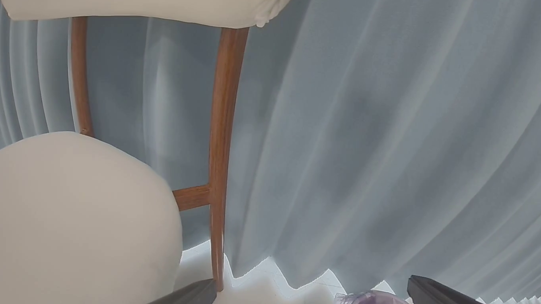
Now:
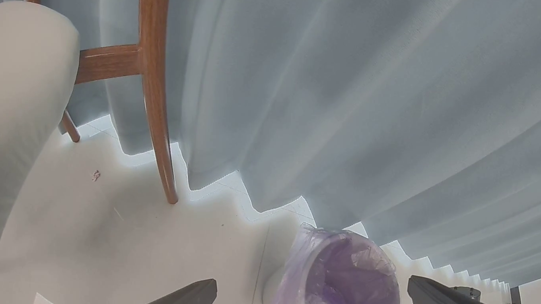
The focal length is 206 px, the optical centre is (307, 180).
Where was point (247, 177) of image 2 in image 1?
[280, 261]
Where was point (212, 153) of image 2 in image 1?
[252, 246]
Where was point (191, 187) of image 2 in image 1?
[235, 276]
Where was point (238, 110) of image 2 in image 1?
[271, 213]
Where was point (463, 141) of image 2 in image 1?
[446, 198]
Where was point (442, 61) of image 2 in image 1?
[413, 149]
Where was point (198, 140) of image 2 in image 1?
[243, 238]
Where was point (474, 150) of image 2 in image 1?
[456, 202]
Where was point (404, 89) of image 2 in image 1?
[390, 176]
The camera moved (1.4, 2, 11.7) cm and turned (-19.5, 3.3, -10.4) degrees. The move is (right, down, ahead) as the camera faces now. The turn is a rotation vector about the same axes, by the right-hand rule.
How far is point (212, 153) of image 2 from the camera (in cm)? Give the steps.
In image 1: (252, 246)
Lens distortion: too large to triangulate
Depth by eye: about 39.8 cm
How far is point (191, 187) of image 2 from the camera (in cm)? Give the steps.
In image 1: (235, 276)
Lens distortion: too large to triangulate
Depth by eye: about 46.1 cm
